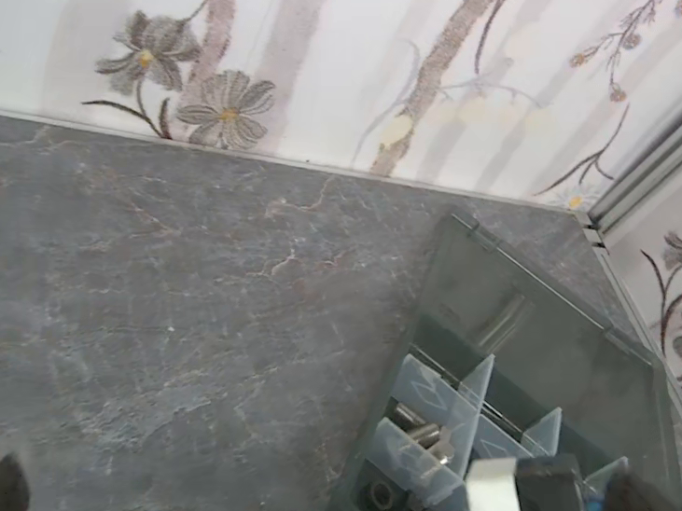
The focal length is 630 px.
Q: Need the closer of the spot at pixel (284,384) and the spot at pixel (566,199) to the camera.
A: The nearer one is the spot at pixel (284,384).
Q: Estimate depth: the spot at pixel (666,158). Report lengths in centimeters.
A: Depth: 86.7 cm.
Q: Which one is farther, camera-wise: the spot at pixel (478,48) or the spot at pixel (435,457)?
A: The spot at pixel (478,48) is farther.
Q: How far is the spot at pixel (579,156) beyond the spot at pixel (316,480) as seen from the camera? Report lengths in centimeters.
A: Looks like 34.6 cm.
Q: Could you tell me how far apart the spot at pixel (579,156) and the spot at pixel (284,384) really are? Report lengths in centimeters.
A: Straight line: 54.3 cm.
